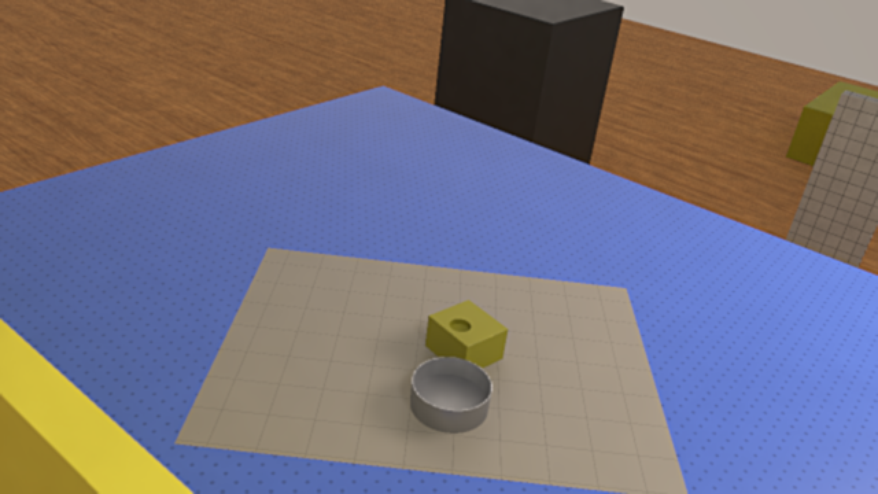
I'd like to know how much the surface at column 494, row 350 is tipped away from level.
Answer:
90°
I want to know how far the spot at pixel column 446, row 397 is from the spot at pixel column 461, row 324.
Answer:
99mm
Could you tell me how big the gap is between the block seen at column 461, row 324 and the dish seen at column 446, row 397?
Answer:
7mm
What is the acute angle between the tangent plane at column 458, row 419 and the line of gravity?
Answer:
1°
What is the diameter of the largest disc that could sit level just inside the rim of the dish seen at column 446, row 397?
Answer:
82mm
